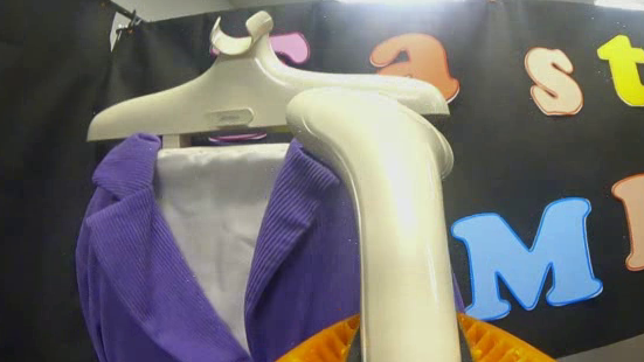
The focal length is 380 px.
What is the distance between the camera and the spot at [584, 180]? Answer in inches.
30.8 inches from the camera.

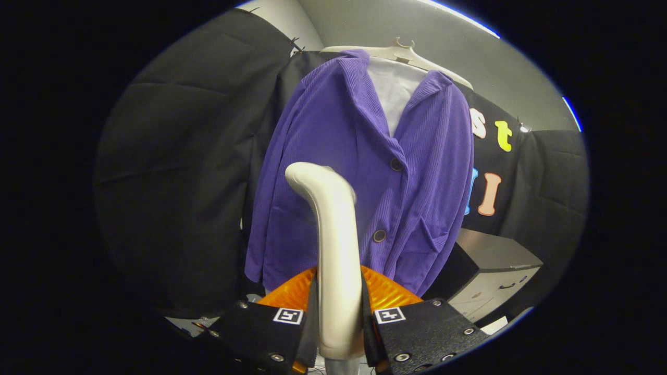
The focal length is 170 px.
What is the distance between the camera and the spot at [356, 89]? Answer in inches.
8.1 inches from the camera.

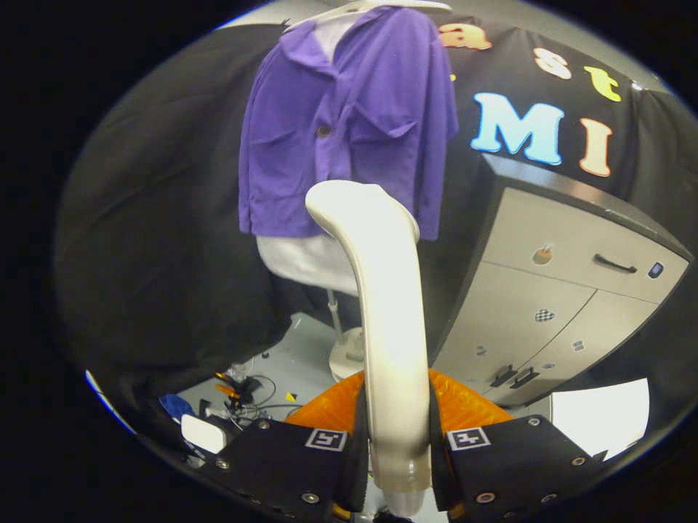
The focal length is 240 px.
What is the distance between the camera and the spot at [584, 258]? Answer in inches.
9.7 inches from the camera.

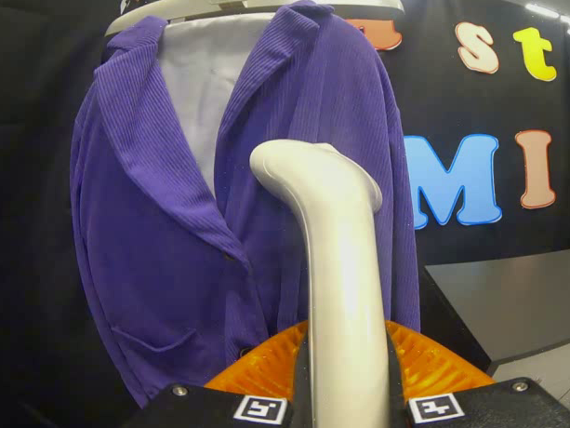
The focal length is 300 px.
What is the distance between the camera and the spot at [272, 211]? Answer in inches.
10.1 inches from the camera.

